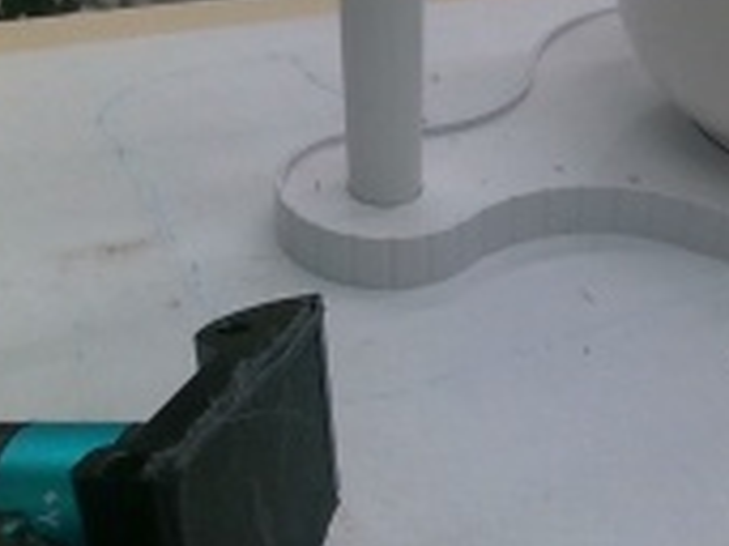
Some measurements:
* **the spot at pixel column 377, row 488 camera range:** 19.6 centimeters
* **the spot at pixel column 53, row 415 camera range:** 21.7 centimeters
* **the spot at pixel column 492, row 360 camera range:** 22.6 centimeters
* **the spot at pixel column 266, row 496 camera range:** 9.0 centimeters
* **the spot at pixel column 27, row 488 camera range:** 8.4 centimeters
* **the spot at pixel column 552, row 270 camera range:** 25.5 centimeters
